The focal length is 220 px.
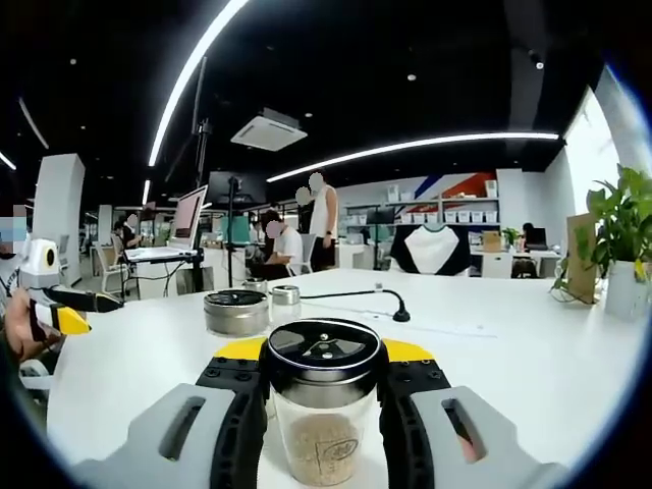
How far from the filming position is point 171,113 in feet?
5.803

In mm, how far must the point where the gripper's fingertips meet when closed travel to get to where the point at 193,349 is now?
268

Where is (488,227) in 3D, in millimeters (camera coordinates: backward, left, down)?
(-3516, -3421, -352)

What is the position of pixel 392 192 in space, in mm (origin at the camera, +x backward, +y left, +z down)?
(-4986, -1693, -1287)

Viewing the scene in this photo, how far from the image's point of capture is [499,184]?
10.906 ft

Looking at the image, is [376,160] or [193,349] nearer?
[193,349]

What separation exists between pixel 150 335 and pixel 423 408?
1.355 ft

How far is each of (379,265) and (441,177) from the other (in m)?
2.579

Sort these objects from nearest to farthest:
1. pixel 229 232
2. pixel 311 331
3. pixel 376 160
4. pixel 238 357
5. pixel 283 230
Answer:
1. pixel 238 357
2. pixel 311 331
3. pixel 229 232
4. pixel 283 230
5. pixel 376 160

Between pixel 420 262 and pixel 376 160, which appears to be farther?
pixel 376 160

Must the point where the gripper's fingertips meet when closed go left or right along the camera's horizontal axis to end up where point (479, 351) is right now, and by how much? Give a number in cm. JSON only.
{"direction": "right", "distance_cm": 22.3}

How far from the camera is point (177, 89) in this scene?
1.381 metres

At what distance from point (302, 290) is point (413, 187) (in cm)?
496.5

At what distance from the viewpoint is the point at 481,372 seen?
0.601 feet

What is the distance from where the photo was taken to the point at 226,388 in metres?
0.056

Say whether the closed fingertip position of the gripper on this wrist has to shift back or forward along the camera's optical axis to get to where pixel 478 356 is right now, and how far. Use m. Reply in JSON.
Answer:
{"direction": "forward", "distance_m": 0.093}

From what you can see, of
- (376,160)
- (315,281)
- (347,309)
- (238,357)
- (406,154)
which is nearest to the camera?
(238,357)

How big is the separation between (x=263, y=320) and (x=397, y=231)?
1190 mm

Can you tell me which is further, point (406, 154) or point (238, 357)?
point (406, 154)

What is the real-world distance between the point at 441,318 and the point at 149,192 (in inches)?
231.22

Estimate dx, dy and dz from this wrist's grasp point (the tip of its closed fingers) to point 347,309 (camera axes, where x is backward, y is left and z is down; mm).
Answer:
(-368, -47, 98)

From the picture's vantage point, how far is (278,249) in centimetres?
235.0

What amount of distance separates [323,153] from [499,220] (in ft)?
13.108

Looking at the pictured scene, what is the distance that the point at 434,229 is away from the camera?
1124 mm

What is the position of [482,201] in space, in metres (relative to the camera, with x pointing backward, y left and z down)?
(-3.654, -3.410, -0.933)

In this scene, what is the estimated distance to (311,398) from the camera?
7.4 centimetres

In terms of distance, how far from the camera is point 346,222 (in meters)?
5.654
